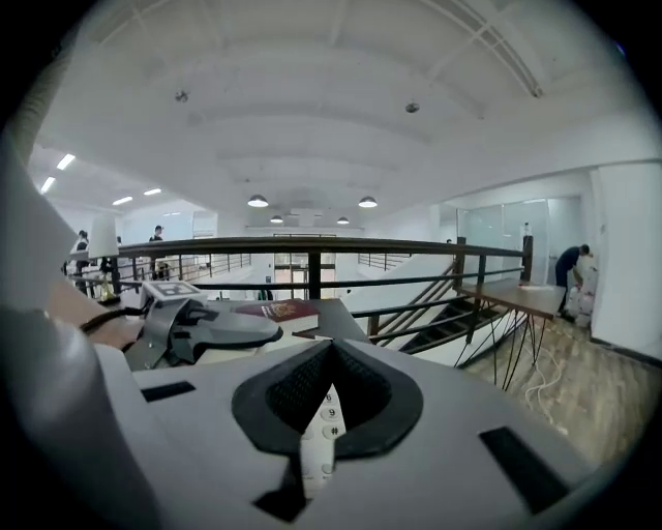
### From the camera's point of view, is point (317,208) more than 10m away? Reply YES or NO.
NO.

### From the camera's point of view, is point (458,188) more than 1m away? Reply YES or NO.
YES.

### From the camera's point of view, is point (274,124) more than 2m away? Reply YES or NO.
YES.

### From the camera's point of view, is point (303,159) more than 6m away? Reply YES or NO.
NO.

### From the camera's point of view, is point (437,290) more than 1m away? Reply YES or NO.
YES.

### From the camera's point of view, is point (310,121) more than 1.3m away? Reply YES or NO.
YES.

